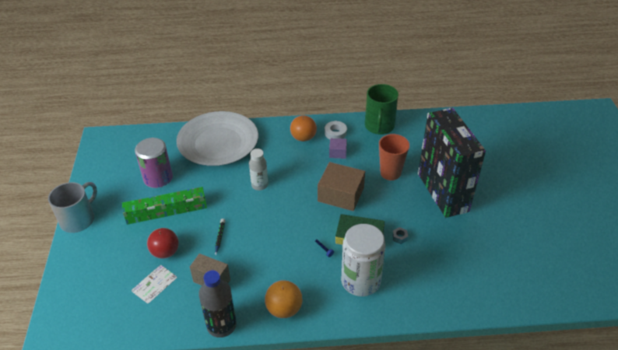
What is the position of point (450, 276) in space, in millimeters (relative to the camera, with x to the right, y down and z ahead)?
(309, 222, 1344)

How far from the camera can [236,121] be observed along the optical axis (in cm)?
169.8

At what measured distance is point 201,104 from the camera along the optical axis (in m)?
2.745

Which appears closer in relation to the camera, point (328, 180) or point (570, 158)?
point (328, 180)

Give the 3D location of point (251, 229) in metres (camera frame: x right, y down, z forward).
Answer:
(-0.136, 0.127, 1.444)

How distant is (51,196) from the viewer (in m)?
1.416

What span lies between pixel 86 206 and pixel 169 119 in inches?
51.02

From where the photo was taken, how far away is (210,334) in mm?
1247

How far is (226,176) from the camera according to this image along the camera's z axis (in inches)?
61.75

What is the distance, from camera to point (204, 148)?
163.6 centimetres

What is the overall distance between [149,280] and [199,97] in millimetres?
1558

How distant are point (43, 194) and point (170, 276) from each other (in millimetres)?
1255

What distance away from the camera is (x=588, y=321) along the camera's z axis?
126.5 centimetres

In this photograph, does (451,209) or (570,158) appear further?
(570,158)

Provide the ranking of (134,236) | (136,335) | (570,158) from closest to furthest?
(136,335) < (134,236) < (570,158)

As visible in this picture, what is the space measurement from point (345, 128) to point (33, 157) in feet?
4.908

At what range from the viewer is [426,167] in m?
1.506

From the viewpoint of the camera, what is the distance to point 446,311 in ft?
4.208

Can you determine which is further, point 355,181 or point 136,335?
point 355,181

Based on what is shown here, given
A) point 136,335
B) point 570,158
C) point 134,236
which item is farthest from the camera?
point 570,158

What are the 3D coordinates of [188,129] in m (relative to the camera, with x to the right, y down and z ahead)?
(-0.328, -0.124, 1.672)

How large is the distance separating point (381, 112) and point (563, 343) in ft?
3.132

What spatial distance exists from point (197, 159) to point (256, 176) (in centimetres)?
19.3
